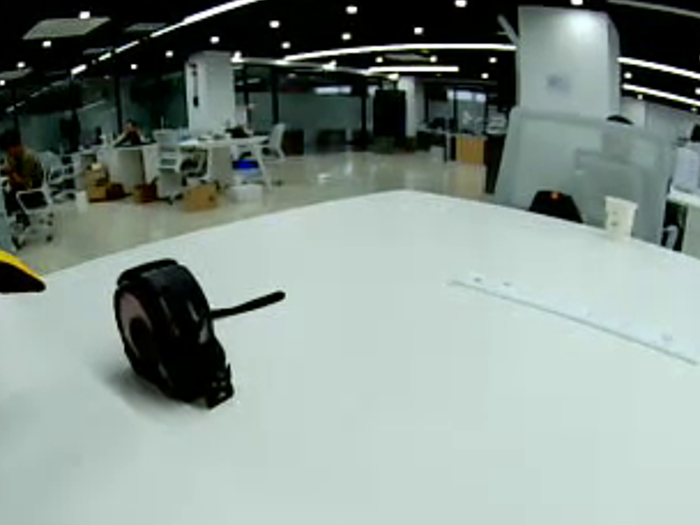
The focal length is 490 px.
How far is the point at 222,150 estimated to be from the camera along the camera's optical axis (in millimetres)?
4880

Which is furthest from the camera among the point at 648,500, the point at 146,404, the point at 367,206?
the point at 367,206

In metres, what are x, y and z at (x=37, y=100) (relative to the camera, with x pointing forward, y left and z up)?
(4.964, 3.723, 2.236)

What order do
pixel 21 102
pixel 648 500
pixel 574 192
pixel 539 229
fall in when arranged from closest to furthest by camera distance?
pixel 648 500 → pixel 539 229 → pixel 574 192 → pixel 21 102

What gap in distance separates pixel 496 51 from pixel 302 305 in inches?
246.24

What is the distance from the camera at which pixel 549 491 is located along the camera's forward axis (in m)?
0.234

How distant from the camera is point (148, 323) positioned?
308 mm

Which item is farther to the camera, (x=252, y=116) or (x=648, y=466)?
(x=252, y=116)

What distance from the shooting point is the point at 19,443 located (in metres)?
0.250

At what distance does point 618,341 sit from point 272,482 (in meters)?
0.359

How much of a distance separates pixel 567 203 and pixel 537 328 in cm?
80.7

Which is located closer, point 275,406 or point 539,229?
point 275,406

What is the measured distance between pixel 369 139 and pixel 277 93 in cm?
124.0

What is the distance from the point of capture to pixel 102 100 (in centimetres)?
532.2

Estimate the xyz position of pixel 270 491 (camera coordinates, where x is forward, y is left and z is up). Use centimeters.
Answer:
(23.0, 3.9, -11.8)

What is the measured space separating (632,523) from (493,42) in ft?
21.059

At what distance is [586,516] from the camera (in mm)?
214

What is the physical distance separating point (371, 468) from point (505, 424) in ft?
0.328

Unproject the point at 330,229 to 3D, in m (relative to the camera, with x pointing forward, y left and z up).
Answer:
(0.783, 0.031, 0.054)

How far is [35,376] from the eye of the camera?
1.097 feet

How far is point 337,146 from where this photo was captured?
577.6 cm

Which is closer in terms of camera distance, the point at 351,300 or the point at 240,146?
the point at 351,300

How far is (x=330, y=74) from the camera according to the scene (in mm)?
5767
